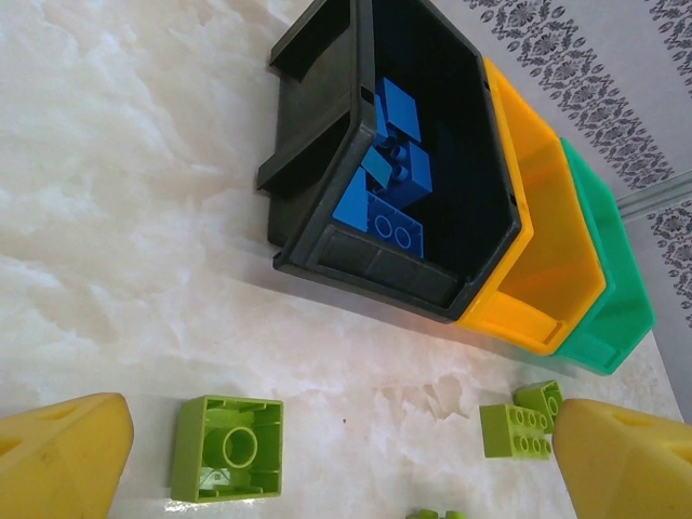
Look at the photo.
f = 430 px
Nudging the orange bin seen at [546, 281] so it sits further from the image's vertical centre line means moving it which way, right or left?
right

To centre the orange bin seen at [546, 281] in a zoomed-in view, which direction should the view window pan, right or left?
right

